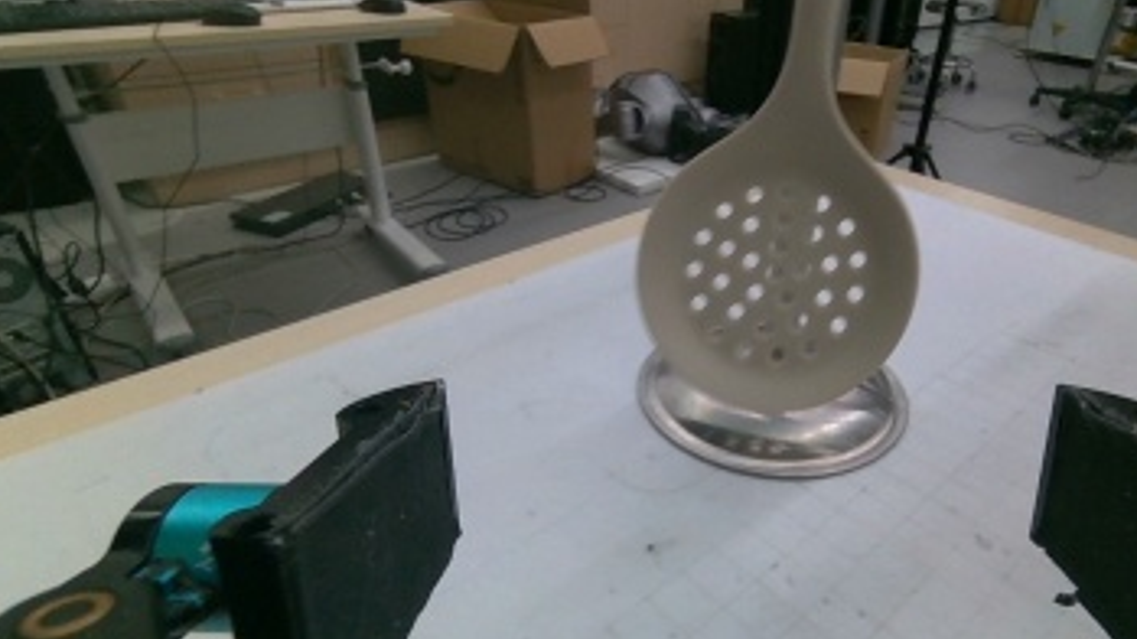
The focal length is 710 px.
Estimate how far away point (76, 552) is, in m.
0.287
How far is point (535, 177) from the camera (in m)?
2.279
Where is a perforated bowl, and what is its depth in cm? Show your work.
Location: (777, 272)
Opposite edges: (709, 150), (913, 291)
Span in the image = √((913 - 709)² + (291 - 150)²) = 248 px
True span ≈ 9.0 cm
Distance from the camera = focal length · true span / span in the image = 710 · 9.0 / 248 = 25.8 cm
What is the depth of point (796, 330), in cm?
27.0
